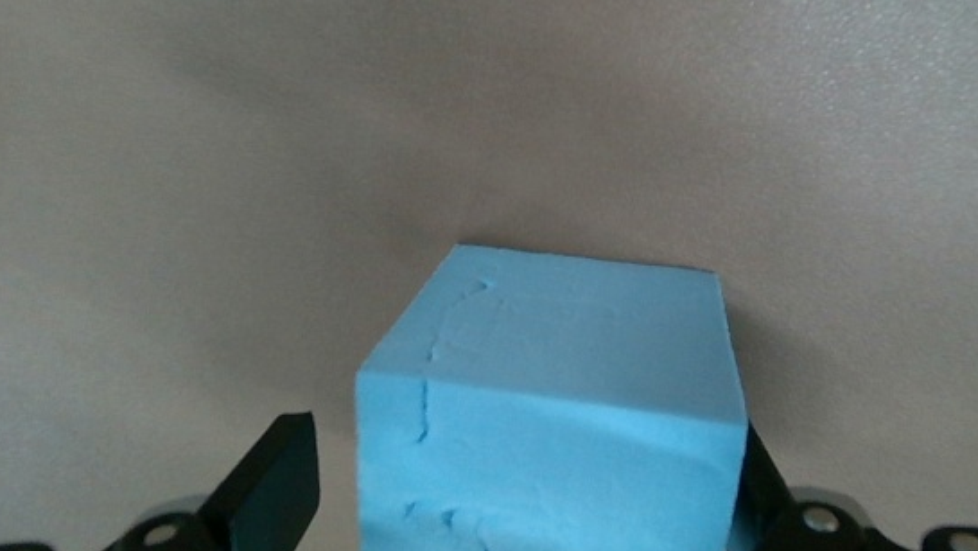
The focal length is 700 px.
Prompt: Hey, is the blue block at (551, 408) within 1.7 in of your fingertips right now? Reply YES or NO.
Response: NO

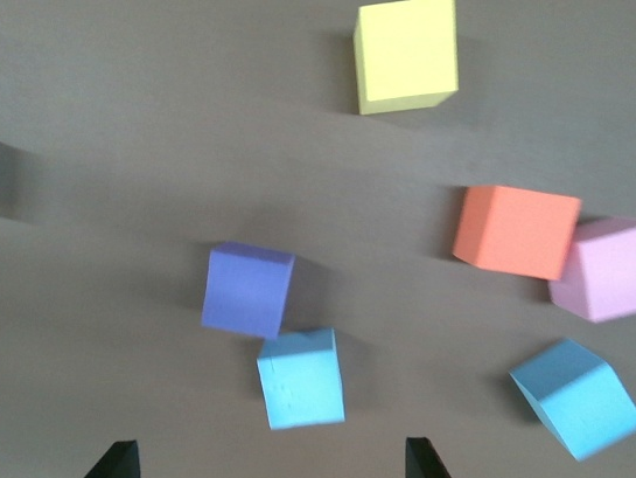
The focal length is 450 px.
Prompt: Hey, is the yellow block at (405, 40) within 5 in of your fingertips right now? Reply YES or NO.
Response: NO

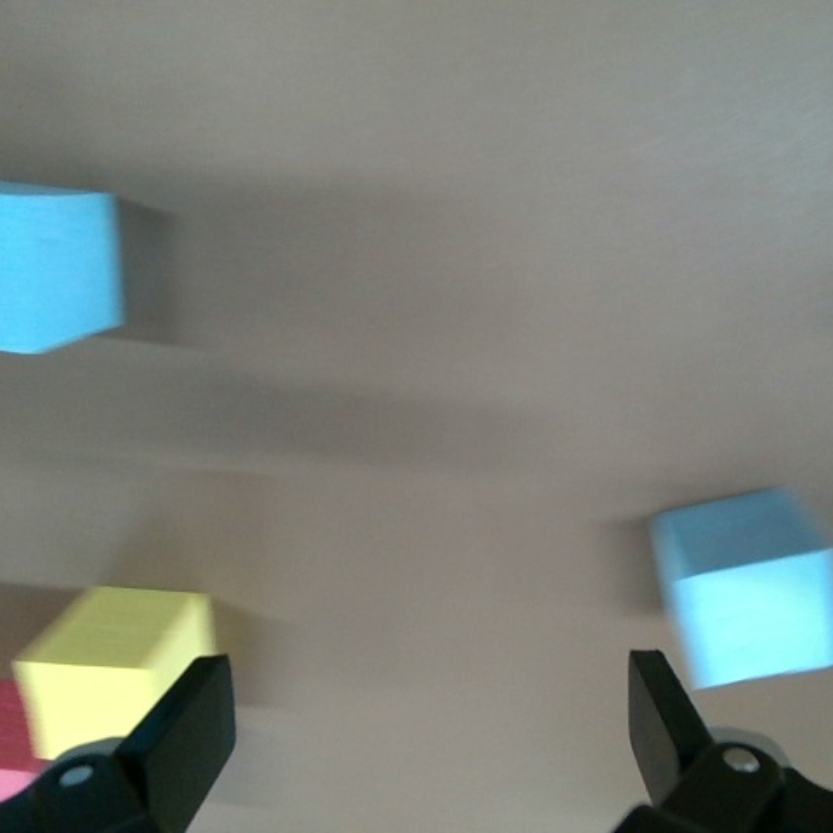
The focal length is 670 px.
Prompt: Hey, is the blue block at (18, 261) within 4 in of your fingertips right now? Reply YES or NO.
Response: NO

